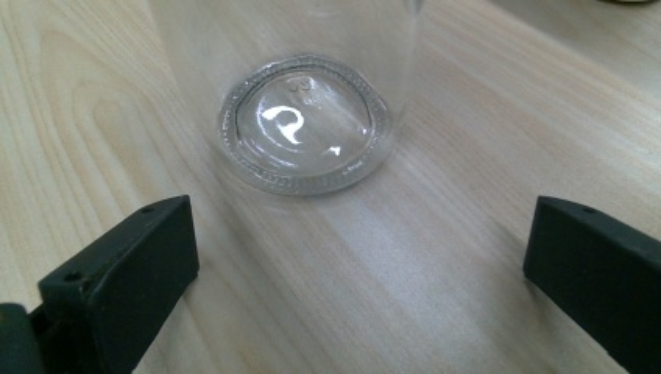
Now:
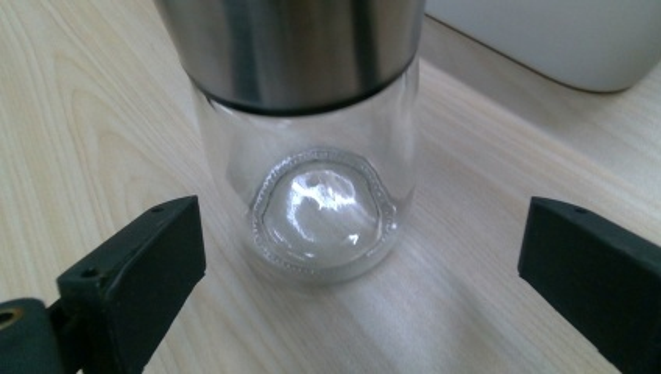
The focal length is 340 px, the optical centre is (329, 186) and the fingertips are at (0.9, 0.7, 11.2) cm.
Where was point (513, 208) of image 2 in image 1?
[524, 122]
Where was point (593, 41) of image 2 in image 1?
out of view
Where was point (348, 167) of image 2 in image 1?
[335, 76]
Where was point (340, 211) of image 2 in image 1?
[325, 119]
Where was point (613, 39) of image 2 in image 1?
out of view
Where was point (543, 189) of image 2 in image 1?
[558, 103]
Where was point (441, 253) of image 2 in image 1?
[441, 167]
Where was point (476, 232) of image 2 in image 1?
[481, 147]
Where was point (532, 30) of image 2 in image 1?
out of view
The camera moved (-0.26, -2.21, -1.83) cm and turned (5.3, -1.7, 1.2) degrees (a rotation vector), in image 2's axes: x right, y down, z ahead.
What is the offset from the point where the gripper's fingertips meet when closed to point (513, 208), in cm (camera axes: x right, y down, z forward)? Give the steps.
Match in image 1: (524, 122)
Lens distortion: small
Without the rotation = (524, 122) rotated by (-5.3, 1.7, -1.2) degrees = (534, 149)
Parallax in y = 149 - 208 = -59 px
Pixels from centre = 149 - 186 = -37 px
Depth = (focal length * move down - pixels from centre * move ahead) / parallax = (340 * (-2.21) - (-37) * (-1.83)) / (-59) = (-751.4 - 67.71) / (-59) = -819.11 / (-59) = 13.9 cm
Right of the camera = (x - centre x) * depth / focal length = (513 - 329) * 13.9 / 340 = 7.5 cm
Down from the camera = (y - centre y) * depth / focal length = (208 - 186) * 13.9 / 340 = 0.9 cm
Offset = (right, down, depth) - fingertips = (7.5, 0.9, 13.9) - (0.9, 0.7, 11.2) = (6.6, 0.2, 2.7) cm
Between the fingers? no
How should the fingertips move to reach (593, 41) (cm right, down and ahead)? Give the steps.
Match in image 1: out of view, so can't triangulate
Depth: about 15.0 cm
Right of the camera = (x - centre x) * depth / focal length = (593 - 329) * 15.0 / 340 = 11.6 cm
Down from the camera = (y - centre y) * depth / focal length = (41 - 186) * 15.0 / 340 = -6.4 cm
Offset = (right, down, depth) - fingertips = (11.6, -6.4, 15.0) - (0.9, 0.7, 11.2) = (10.7, -7.1, 3.8) cm
Between the fingers? no
